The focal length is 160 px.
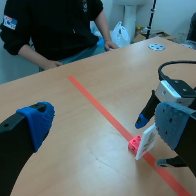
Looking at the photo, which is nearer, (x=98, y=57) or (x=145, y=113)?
(x=145, y=113)

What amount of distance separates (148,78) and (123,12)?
88.71 inches

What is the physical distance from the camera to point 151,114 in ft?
1.117

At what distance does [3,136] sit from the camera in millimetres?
75

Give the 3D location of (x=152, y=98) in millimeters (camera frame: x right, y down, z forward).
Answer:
(108, 1, 323)

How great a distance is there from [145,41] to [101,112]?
22.50 inches

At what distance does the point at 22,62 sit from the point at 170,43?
869 mm

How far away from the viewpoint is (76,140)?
0.383 m

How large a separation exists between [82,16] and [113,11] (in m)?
1.842

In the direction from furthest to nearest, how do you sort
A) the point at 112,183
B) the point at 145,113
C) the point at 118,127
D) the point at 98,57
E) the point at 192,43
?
1. the point at 192,43
2. the point at 98,57
3. the point at 118,127
4. the point at 145,113
5. the point at 112,183

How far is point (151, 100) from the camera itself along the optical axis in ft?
1.069

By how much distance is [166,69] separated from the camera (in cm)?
62.9

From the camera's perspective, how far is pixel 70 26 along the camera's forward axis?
88.7 cm

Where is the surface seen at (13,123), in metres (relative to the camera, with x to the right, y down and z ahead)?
(-0.046, 0.014, 0.085)

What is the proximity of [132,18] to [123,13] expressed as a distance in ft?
0.559

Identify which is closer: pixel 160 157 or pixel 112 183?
pixel 112 183

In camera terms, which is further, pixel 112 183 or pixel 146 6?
pixel 146 6

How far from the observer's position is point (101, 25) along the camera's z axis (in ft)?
3.534

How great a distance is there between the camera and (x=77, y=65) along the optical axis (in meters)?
0.661

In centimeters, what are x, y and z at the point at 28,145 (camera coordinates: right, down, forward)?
(-4.3, 2.9, 9.6)

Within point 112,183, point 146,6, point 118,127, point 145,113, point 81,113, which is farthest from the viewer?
point 146,6

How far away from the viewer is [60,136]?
39.1 cm

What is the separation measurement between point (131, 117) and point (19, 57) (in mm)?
847
